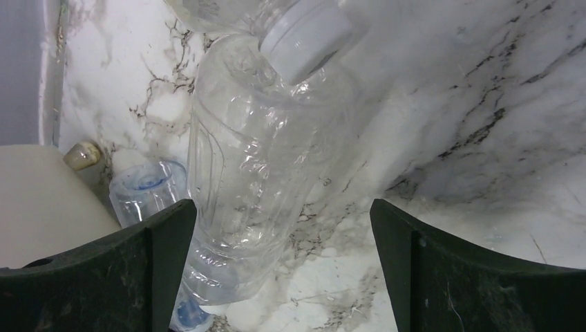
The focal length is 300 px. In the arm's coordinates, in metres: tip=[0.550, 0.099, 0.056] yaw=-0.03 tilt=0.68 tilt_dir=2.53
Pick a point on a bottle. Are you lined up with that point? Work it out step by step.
Bottle: pixel (269, 129)
Spot straight below the gripper: (309, 180)
Error right in the picture ≈ -0.015 m
Error up in the picture ≈ 0.033 m
Picture right, in the arm's axes = (cos(yaw), sin(yaw)) = (cos(-0.03), sin(-0.03)) = (1.000, -0.030)
Picture up, in the arm's axes = (-sin(yaw), cos(yaw)) = (0.030, 1.000)
Move = error right × picture right + error up × picture up = -0.015 × (1.000, -0.030) + 0.033 × (0.030, 1.000) = (-0.014, 0.033) m
Target = tip + move = (0.550, 0.099) + (-0.014, 0.033) = (0.536, 0.132) m
Length of the move = √((-0.014)² + 0.033²) = 0.036 m
Lined up (within 0.02 m)? 0.036 ≥ 0.02, so no
